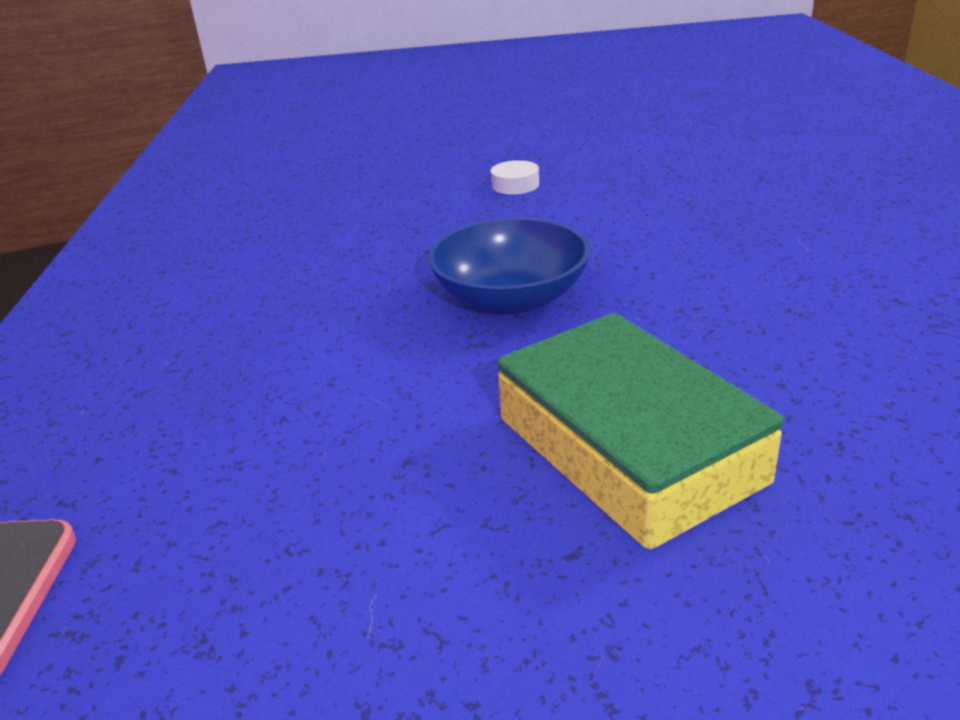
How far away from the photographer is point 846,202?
0.556m

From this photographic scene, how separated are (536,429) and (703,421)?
71 millimetres

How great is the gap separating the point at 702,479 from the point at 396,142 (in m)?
0.507

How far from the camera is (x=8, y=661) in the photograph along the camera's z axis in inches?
11.29

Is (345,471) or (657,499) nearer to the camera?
(657,499)

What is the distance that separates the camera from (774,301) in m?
0.454

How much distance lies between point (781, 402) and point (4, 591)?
1.061 ft

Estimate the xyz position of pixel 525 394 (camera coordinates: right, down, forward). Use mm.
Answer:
(19, 14, 352)

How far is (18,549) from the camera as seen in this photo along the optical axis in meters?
0.321

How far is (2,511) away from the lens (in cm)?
35.3

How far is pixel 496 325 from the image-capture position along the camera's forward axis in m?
0.453

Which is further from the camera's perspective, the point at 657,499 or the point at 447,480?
the point at 447,480

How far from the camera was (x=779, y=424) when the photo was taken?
315 millimetres

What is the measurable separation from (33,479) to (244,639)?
0.487 feet

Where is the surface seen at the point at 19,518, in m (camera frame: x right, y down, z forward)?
(-0.191, 0.066, 0.348)

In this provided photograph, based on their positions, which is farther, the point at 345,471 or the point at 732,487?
the point at 345,471

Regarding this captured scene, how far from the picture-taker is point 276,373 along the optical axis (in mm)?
428
